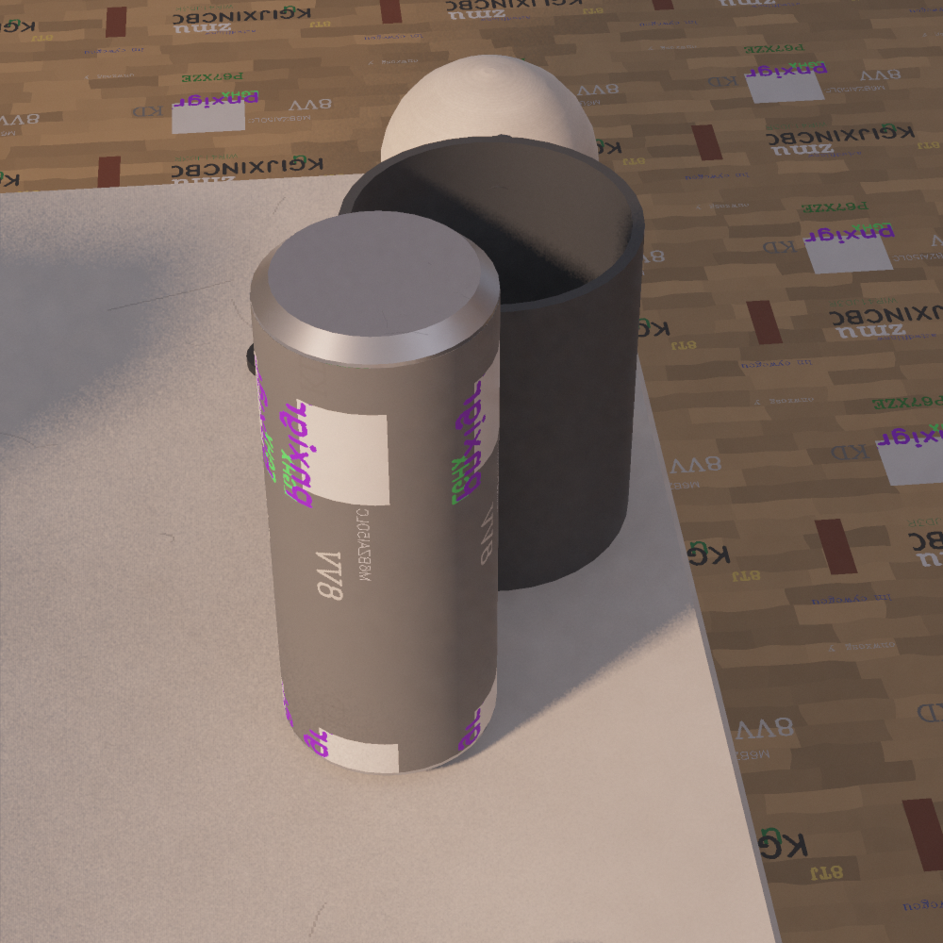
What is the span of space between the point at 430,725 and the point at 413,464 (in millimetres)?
83

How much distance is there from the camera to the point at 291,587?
51.0 cm

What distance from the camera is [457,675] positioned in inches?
20.62

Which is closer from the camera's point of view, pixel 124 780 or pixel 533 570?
pixel 124 780

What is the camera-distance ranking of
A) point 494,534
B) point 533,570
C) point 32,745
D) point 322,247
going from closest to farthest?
point 322,247
point 494,534
point 32,745
point 533,570

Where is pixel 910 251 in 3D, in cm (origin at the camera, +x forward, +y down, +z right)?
(200.3, -19.7, 39.3)

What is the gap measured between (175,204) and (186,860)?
27.2 centimetres

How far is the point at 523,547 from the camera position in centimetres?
58.2

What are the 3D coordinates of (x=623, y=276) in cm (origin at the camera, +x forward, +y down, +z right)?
(54.5, -4.7, 3.7)

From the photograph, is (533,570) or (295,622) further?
(533,570)

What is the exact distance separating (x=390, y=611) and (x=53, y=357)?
20.7 centimetres

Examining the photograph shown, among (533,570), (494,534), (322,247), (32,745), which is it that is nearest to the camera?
(322,247)

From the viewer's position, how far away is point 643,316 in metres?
1.93

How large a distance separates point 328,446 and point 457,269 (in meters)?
0.05

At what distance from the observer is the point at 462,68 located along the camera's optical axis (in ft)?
2.18

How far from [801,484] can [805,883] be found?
0.40m

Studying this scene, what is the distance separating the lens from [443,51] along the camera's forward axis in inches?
89.14

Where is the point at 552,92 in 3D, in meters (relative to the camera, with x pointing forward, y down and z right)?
(0.663, -0.112, 0.024)

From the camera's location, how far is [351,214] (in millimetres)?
488

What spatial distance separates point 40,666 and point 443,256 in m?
0.17

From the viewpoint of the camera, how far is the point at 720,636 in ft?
5.38

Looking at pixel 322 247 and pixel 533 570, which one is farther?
pixel 533 570

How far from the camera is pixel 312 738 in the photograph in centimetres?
53.9
